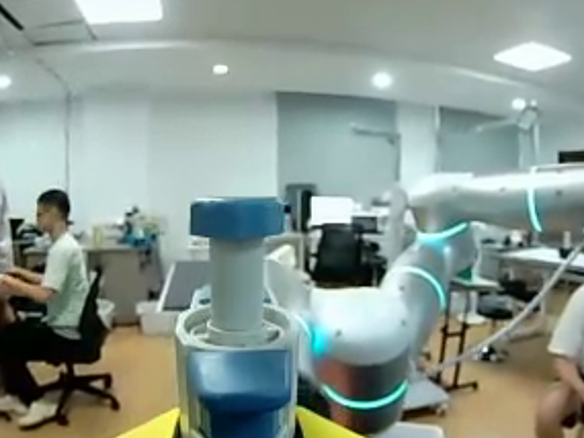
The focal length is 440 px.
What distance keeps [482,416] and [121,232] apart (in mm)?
3344

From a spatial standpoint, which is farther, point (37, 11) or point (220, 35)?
point (220, 35)

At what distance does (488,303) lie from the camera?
368.4 cm

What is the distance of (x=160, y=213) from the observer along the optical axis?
5132 millimetres

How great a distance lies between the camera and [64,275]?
207.3 cm

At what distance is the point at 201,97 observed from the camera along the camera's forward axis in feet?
17.028

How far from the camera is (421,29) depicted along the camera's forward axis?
340.7 centimetres

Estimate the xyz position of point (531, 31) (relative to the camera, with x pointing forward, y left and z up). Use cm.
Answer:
(304.9, -207.2, 159.6)

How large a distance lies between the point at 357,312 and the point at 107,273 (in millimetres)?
3668

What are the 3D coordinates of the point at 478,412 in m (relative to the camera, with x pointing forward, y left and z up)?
(2.270, -1.159, -1.127)

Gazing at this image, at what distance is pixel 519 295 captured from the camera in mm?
3311

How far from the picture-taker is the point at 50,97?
469.8cm

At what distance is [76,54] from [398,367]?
12.802 feet

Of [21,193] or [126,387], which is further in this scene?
[21,193]

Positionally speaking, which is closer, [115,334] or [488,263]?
[115,334]

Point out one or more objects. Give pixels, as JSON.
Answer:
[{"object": "pipette", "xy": [234, 355]}]

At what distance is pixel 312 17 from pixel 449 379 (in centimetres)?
290.6

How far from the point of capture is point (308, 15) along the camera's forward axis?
3.216 m
